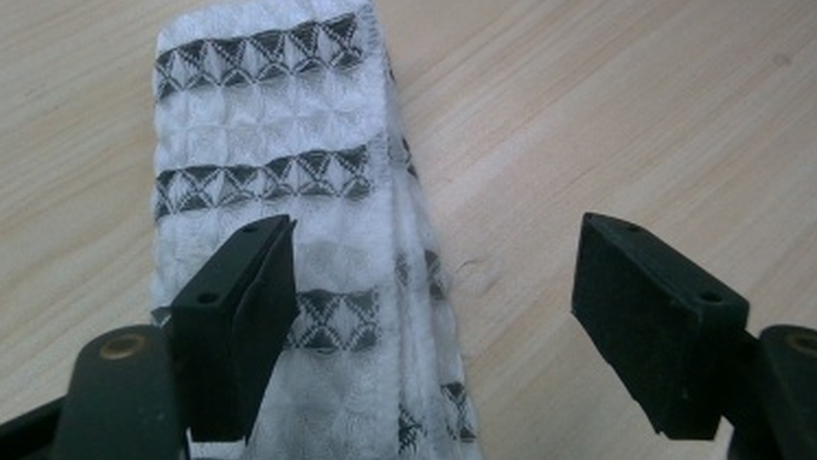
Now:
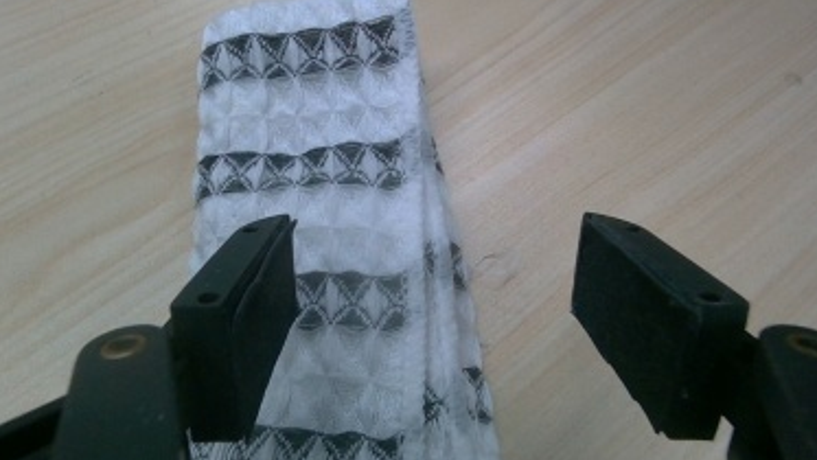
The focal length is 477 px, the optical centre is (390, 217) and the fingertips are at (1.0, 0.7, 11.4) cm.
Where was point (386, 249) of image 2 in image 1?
[355, 263]
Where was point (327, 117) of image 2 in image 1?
[290, 124]
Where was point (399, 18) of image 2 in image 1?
[361, 16]
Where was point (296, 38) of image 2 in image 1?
[254, 41]
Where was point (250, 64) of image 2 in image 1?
[206, 71]
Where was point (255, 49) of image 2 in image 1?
[210, 55]
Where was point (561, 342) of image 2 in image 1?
[548, 350]
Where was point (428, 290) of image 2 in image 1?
[401, 304]
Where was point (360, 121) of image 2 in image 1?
[324, 127]
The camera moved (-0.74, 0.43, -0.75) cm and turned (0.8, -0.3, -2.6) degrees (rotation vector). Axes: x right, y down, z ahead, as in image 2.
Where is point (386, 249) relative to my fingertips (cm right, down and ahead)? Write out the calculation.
Same point in image 1: (355, 263)
Lens distortion: small
Without the rotation = (355, 263) rotated by (-0.8, 0.3, 2.6) degrees = (355, 268)
Shift in x = 355 - 386 = -31 px
Pixels from centre = 355 - 390 = -35 px
Depth = (focal length * move right - pixels from centre * move ahead) / shift = (477 * (-0.74) - (-35) * (-0.75)) / (-31) = (-352.98 - 26.25) / (-31) = -379.23 / (-31) = 12.2 cm
Right of the camera = (x - centre x) * depth / focal length = (386 - 390) * 12.2 / 477 = -0.1 cm
Down from the camera = (y - centre y) * depth / focal length = (249 - 217) * 12.2 / 477 = 0.8 cm
From the fingertips = (right, down, depth) - fingertips = (-0.1, 0.8, 12.2) - (1.0, 0.7, 11.4) = (-1.1, 0.1, 0.8) cm
Is that point where the fingertips would close? maybe
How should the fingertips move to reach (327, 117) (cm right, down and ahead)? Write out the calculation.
Same point in image 1: (290, 124)
Lens distortion: small
Without the rotation = (290, 124) rotated by (-0.8, 0.3, 2.6) degrees = (297, 127)
Shift in x = 297 - 327 = -30 px
Pixels from centre = 297 - 390 = -93 px
Depth = (focal length * move right - pixels from centre * move ahead) / shift = (477 * (-0.74) - (-93) * (-0.75)) / (-30) = (-352.98 - 69.75) / (-30) = -422.73 / (-30) = 14.1 cm
Right of the camera = (x - centre x) * depth / focal length = (327 - 390) * 14.1 / 477 = -1.9 cm
Down from the camera = (y - centre y) * depth / focal length = (117 - 217) * 14.1 / 477 = -3.0 cm
From the fingertips = (right, down, depth) - fingertips = (-1.9, -3.0, 14.1) - (1.0, 0.7, 11.4) = (-2.9, -3.7, 2.7) cm
Is that point where the fingertips would close? no
